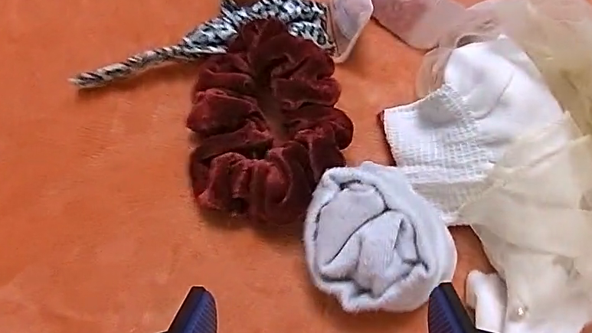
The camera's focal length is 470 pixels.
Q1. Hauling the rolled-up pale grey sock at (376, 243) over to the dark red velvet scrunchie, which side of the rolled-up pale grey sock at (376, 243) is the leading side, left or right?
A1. left

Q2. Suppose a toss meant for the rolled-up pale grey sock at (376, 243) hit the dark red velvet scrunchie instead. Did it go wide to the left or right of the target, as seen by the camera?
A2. left

